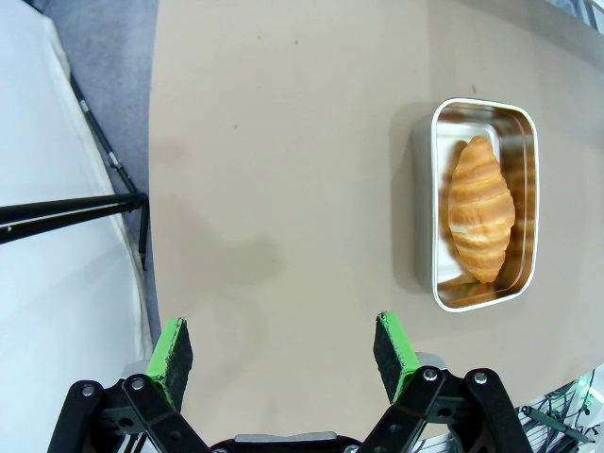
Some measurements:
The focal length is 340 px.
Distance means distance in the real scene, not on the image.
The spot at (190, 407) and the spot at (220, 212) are 208 mm apart.
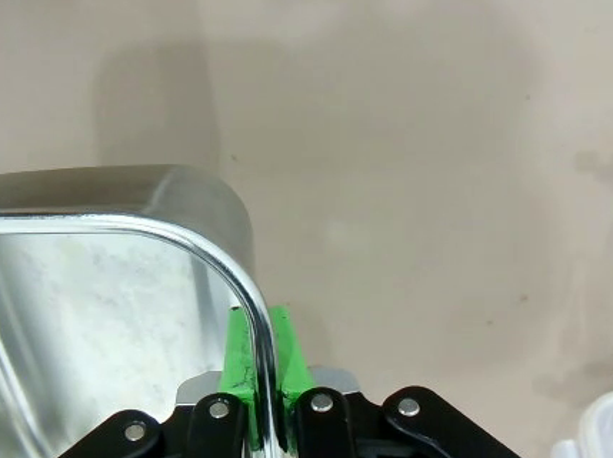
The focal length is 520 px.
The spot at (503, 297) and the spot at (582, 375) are 96 mm apart.
